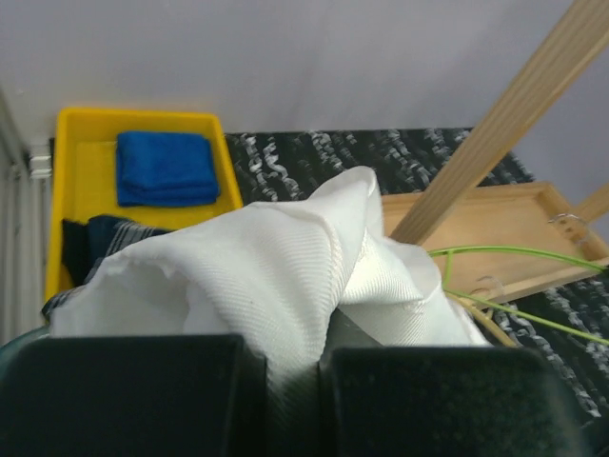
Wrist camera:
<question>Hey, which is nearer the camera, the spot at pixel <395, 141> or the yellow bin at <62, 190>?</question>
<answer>The yellow bin at <62, 190>.</answer>
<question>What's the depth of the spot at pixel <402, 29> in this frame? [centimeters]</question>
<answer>Approx. 69.7 centimeters.</answer>
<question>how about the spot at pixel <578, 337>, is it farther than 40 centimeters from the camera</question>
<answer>Yes.</answer>
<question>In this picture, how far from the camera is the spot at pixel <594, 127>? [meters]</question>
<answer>Approx. 0.912 meters.</answer>
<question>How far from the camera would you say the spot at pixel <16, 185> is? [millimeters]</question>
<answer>Approx. 572 millimeters.</answer>
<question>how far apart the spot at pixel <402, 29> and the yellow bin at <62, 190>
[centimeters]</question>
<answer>Approx. 63.8 centimeters.</answer>
